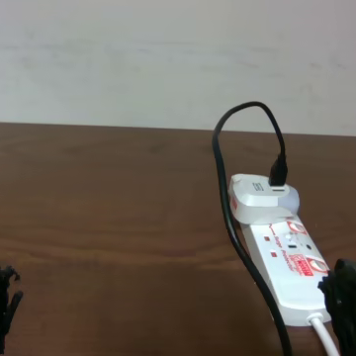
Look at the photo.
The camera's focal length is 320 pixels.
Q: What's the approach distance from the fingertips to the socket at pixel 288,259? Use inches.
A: 6.7 in
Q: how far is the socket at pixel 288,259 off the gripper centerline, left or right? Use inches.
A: right by 4.6 in
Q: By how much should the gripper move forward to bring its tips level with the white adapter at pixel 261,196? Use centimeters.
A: 22.4 cm
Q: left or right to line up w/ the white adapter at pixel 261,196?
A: right
